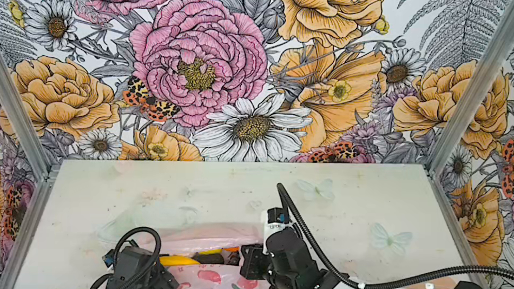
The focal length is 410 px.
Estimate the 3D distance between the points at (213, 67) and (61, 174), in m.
0.565
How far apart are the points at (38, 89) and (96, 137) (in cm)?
19.9
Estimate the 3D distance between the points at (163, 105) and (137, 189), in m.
0.248
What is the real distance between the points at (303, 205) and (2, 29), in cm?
86.5
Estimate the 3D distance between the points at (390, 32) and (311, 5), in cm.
20.6
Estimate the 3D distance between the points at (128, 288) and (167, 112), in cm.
59.5
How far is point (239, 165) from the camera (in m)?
1.264
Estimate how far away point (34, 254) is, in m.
1.050
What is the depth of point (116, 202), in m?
1.165
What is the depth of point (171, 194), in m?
1.176
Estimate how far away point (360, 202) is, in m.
1.165
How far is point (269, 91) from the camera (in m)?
1.080
